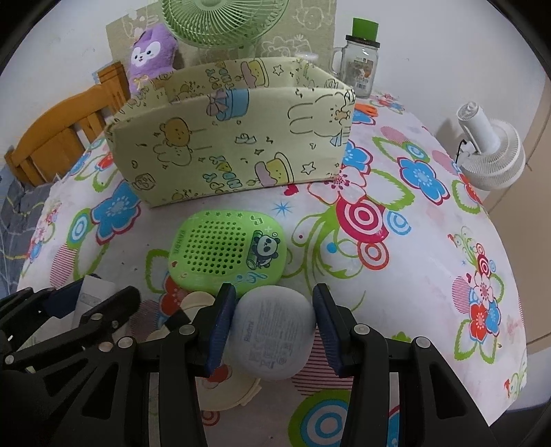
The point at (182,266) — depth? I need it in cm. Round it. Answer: 15 centimeters
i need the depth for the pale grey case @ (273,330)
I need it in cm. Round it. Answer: 10 centimeters
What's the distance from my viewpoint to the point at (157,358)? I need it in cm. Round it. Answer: 6 centimeters
